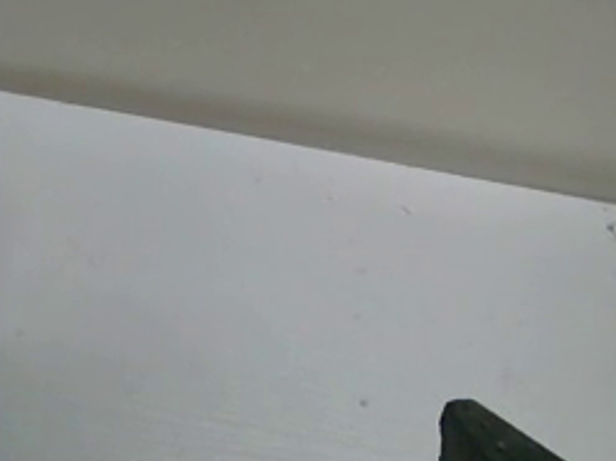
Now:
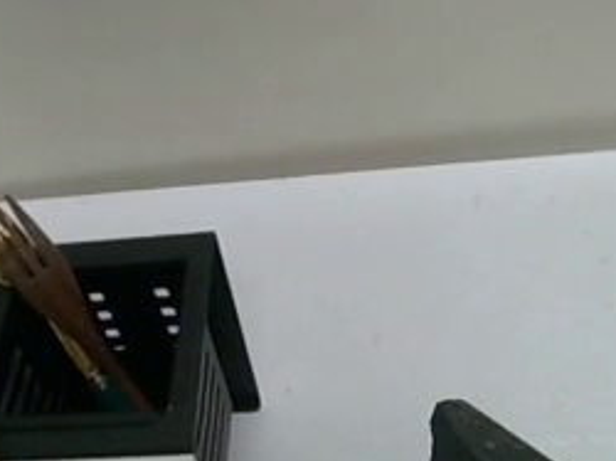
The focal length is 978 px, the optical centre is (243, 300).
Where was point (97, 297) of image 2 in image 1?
out of view
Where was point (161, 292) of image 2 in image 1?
out of view
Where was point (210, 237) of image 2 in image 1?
out of view
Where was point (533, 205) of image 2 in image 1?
[309, 199]
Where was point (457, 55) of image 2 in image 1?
[273, 29]
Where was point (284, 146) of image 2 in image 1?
[77, 71]
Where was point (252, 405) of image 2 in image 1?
out of view
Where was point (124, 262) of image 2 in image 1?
out of view
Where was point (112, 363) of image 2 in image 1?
out of view
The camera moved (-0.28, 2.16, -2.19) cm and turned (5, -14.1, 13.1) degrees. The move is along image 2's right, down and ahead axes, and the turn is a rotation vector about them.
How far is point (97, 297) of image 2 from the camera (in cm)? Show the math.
Same point in image 1: out of view, so can't triangulate
Depth by eye: about 42.4 cm
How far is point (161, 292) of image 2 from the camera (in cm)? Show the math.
Same point in image 1: out of view, so can't triangulate
Depth by eye: about 41.9 cm
